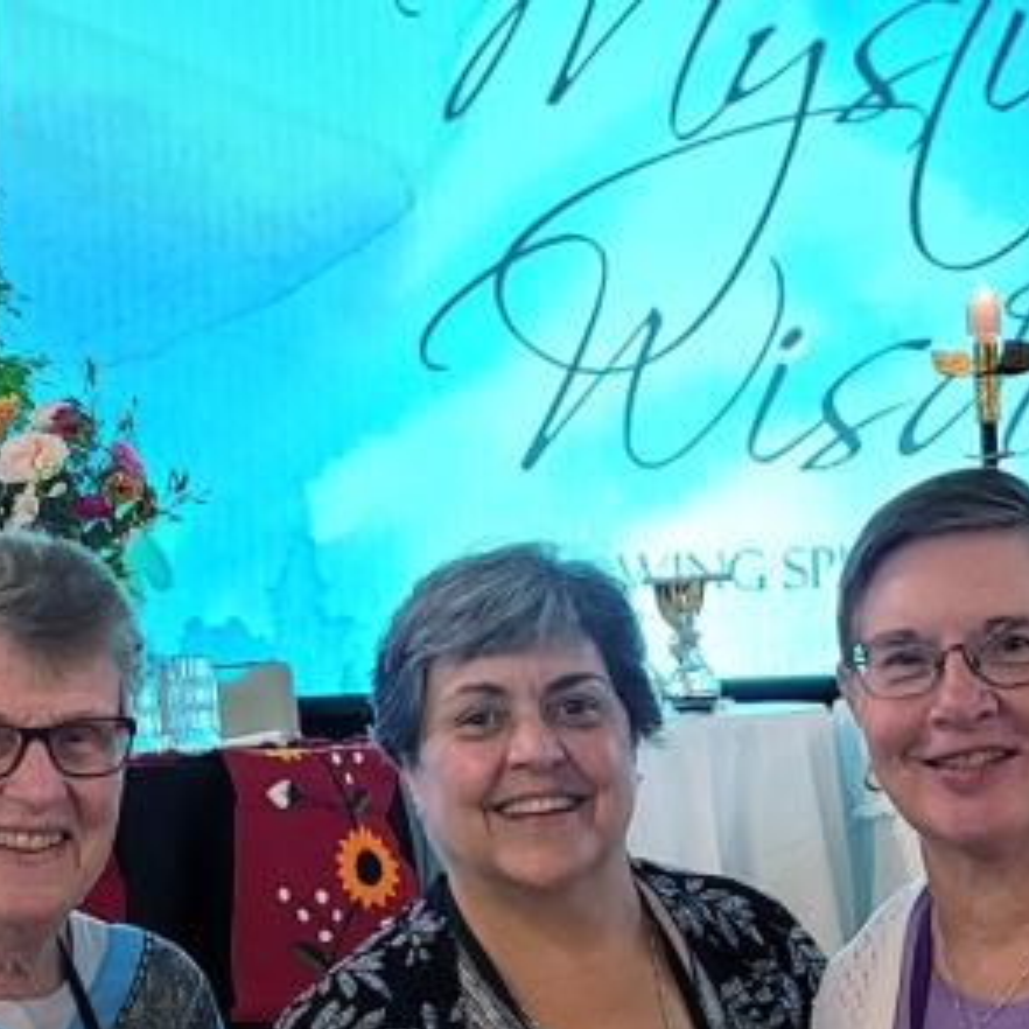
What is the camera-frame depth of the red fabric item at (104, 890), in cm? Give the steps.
Opposite edges: (113, 854), (113, 921)
Real size across the view ≈ 10.1 cm
Size in the image = 921 − 854 = 67 px
Focal length ≈ 1940 px
Depth = focal length × real size / size in the image = 1940 × 10.1 / 67 = 292.4 cm
